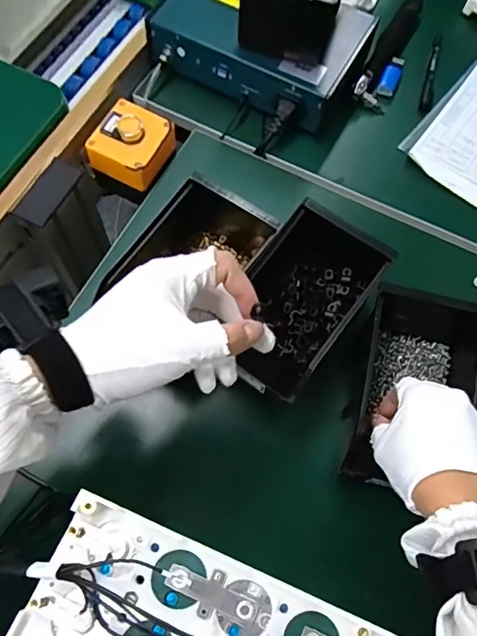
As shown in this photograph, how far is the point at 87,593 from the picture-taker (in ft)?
0.836

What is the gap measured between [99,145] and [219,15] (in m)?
0.235

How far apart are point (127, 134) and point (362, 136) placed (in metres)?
0.282

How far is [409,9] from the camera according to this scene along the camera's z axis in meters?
0.707

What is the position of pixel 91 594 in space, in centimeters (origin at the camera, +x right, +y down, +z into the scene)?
(-8.6, 16.1, 25.5)

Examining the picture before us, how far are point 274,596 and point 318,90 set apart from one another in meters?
0.539

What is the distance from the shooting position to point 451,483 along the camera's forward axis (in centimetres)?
30.7

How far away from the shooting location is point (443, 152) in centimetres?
62.1

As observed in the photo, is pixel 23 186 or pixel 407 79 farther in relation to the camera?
pixel 407 79

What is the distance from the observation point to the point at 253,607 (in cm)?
25.8

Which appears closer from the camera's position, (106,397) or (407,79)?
(106,397)

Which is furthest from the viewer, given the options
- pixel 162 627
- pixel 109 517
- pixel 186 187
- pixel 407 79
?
pixel 407 79

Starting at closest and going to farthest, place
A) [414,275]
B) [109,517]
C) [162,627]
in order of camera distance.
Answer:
[162,627], [109,517], [414,275]

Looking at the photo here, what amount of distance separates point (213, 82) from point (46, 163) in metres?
0.228

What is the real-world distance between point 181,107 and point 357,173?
0.233m

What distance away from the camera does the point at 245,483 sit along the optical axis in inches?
17.19

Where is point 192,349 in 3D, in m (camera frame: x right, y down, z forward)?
(-0.027, 0.020, 0.282)

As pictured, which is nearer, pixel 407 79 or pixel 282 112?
pixel 282 112

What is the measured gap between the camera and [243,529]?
1.375 feet

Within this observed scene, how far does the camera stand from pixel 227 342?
11.45 inches

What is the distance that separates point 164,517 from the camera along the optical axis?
0.425 metres

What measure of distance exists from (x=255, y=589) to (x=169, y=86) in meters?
0.593

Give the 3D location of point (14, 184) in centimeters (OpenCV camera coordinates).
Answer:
(-23.5, -13.4, 52.4)
